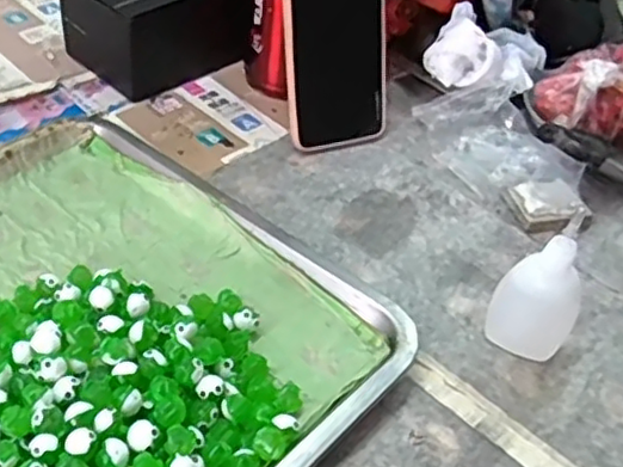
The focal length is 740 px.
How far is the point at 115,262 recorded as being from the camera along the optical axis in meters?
0.457

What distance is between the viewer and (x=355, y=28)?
0.556m

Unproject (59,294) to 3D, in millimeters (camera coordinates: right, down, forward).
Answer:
(-146, 35, 414)

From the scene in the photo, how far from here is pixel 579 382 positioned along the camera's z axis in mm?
427

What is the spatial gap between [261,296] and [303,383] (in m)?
0.067

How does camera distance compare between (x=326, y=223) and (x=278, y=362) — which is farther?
(x=326, y=223)

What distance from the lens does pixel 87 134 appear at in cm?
52.7

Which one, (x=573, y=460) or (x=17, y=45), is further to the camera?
(x=17, y=45)

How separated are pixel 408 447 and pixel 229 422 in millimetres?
94

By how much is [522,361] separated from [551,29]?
0.335 metres

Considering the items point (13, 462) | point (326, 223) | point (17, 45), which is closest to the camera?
point (13, 462)

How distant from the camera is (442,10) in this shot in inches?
25.05

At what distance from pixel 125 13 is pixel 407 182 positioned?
244 millimetres

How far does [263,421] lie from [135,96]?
32.6 cm

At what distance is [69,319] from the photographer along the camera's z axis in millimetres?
389

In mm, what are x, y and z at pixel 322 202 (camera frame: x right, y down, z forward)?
(7, -21, 522)

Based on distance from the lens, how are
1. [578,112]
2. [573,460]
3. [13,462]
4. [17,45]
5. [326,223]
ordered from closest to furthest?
[13,462]
[573,460]
[326,223]
[578,112]
[17,45]

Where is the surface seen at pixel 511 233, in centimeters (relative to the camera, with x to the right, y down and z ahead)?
(13.5, 0.1, 51.7)

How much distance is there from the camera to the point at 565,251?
39.7 cm

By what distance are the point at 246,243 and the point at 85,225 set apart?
0.358 ft

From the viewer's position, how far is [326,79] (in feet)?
1.833

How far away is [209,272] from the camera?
0.459 meters
